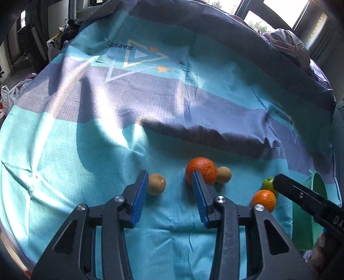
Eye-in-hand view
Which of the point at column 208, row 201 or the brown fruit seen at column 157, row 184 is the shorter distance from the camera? The point at column 208, row 201.
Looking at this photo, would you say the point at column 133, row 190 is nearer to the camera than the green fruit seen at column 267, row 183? Yes.
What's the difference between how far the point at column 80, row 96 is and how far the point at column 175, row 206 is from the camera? 0.038 metres.
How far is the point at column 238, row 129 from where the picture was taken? 0.214 metres.
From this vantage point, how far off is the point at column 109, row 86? 0.216 metres.
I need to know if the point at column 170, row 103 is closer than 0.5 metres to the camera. Yes.
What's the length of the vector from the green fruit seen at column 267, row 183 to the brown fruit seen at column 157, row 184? 0.189 metres.
